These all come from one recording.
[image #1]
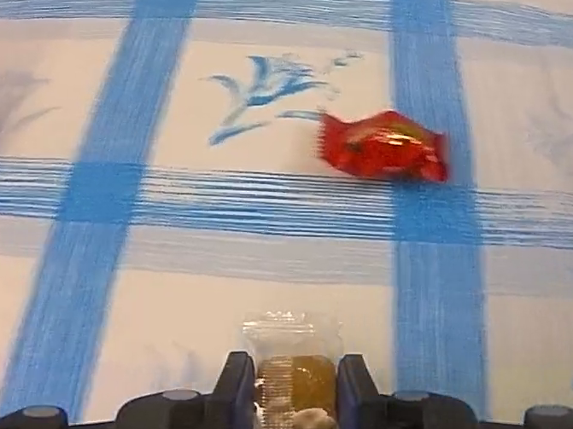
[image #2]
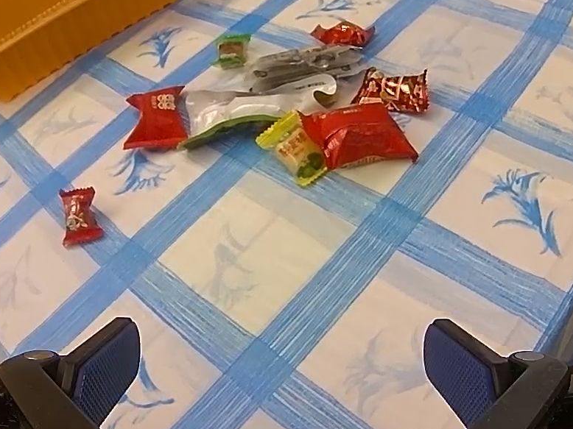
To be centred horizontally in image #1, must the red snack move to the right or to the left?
left

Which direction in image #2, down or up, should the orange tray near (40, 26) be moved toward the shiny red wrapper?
down

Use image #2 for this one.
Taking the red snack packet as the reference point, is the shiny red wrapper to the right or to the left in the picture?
right

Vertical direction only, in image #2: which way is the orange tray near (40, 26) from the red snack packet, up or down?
up

